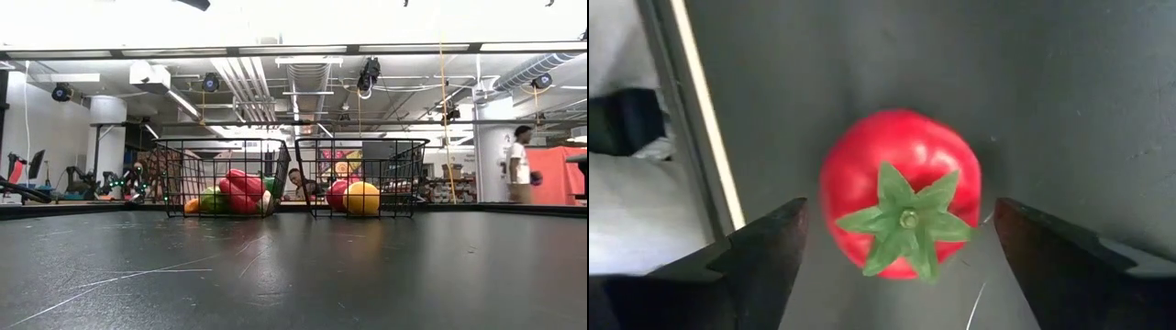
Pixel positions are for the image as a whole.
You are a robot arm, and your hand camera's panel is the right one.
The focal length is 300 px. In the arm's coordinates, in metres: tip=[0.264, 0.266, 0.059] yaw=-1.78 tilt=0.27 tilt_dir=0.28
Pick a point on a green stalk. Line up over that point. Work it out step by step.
Green stalk: pixel (901, 187)
Spot straight below the gripper: (910, 216)
Error right in the picture: about -0.003 m
Error up in the picture: about 0.012 m
Picture right, in the arm's axes = (cos(yaw), sin(yaw)) = (cos(-1.78), sin(-1.78)) = (-0.208, -0.978)
Picture up, in the arm's axes = (-sin(yaw), cos(yaw)) = (0.978, -0.208)
Move = error right * picture right + error up * picture up = -0.003 * (-0.208, -0.978) + 0.012 * (0.978, -0.208) = (0.012, 0.000) m
Goal = tip + move = (0.264, 0.266) + (0.012, 0.000) = (0.276, 0.266) m
Length of the move = sqrt(0.012^2 + 0.000^2) = 0.012 m
Lined up to begin with (within 0.02 m)? 0.012 < 0.02, so yes
